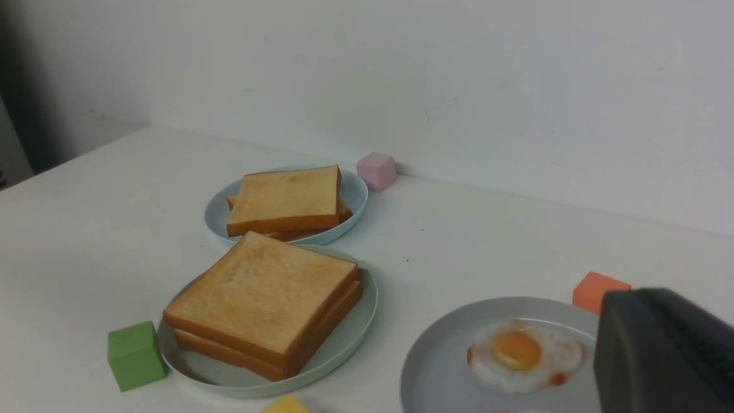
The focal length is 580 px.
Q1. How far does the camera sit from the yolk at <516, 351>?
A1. Close to 45 centimetres.

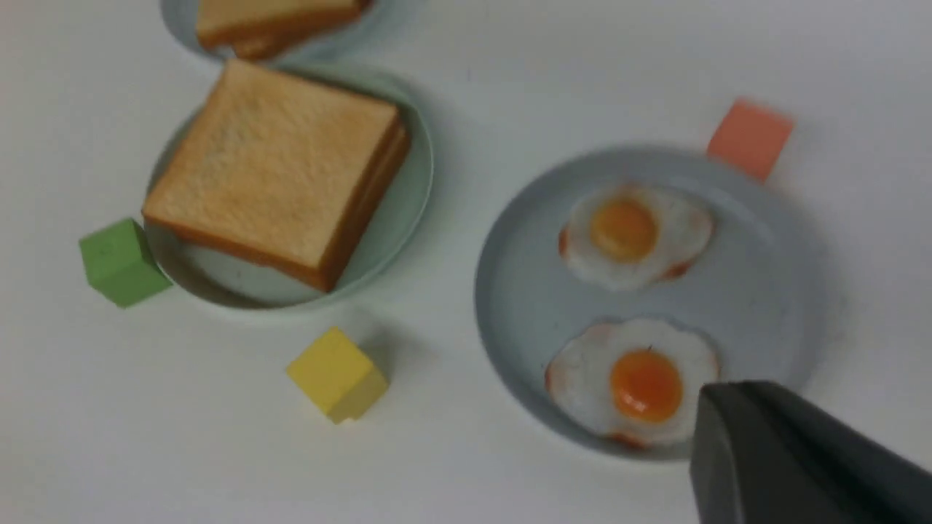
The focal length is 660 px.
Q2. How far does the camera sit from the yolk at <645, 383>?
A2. Close to 35 centimetres.

